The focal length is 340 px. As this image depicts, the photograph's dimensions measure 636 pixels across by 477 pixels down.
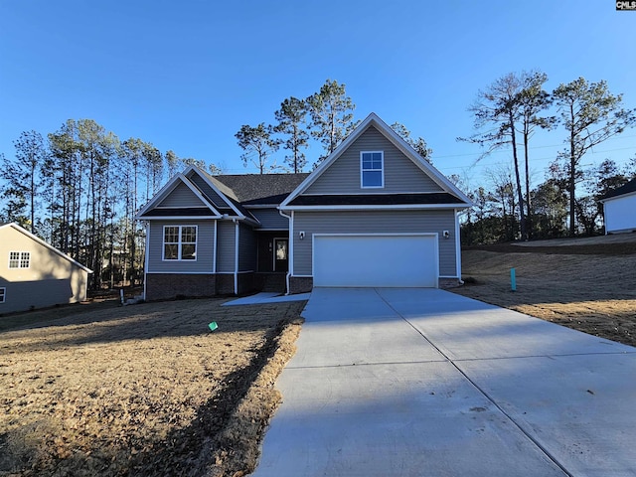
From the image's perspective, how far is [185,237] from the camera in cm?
1534

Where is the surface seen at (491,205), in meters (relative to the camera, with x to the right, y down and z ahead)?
(20.01, -3.84, 39.72)

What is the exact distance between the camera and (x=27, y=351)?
5.96 metres

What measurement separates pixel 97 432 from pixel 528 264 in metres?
22.8

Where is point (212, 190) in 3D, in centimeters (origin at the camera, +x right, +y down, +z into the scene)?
(-502, -229, 1634)

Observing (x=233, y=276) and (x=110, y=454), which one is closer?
(x=110, y=454)

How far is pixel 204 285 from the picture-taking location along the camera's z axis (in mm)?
15023

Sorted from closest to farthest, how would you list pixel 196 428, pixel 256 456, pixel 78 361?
pixel 256 456
pixel 196 428
pixel 78 361

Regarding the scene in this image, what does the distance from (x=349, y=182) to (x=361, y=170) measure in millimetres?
664

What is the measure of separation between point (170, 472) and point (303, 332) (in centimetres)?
386

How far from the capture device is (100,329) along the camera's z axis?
25.4 feet

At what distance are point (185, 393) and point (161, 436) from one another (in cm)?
82

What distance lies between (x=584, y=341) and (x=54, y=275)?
94.2 ft

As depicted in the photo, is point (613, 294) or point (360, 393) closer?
point (360, 393)

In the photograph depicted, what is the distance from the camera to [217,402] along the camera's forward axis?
129 inches

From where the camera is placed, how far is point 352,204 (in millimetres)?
12750

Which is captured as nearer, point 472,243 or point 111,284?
point 111,284

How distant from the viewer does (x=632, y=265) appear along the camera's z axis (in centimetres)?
1410

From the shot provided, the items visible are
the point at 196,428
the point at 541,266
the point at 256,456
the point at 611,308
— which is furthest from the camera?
the point at 541,266

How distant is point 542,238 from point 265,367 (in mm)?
36639

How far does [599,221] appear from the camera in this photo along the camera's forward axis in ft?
111

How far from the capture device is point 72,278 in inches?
977

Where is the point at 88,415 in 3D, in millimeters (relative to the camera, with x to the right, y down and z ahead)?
(-2057, 1593, 3092)
